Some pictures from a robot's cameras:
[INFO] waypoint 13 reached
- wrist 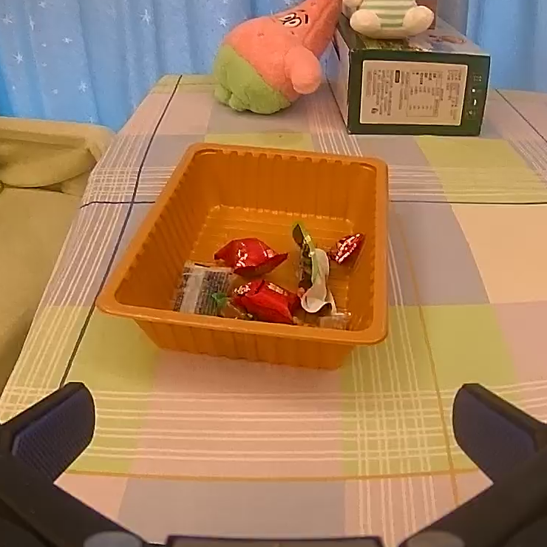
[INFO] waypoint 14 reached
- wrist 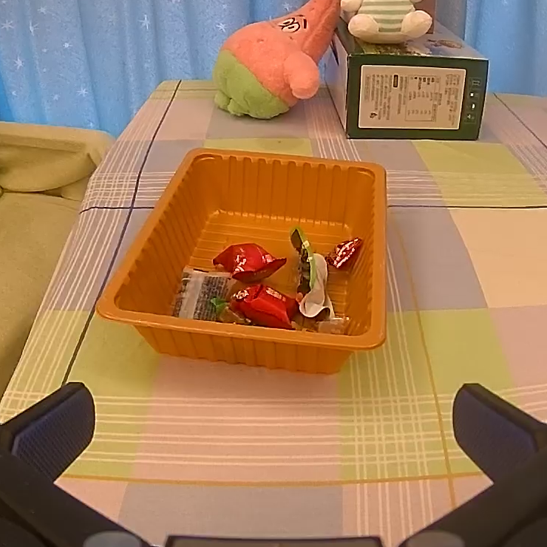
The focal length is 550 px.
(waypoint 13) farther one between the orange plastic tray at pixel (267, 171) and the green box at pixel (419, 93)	The green box
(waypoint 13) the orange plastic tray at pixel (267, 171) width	21cm
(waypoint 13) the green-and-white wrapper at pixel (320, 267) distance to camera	49cm
